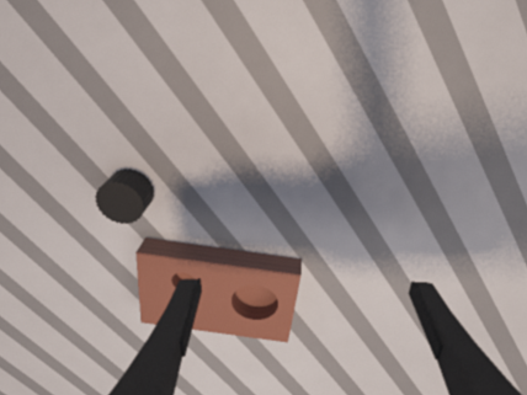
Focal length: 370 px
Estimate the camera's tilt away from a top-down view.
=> 31 deg
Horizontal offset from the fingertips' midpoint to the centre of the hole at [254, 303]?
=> 4.0 cm
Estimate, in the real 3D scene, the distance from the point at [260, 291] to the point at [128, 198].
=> 7.3 cm
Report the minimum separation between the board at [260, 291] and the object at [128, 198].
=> 1.5 cm
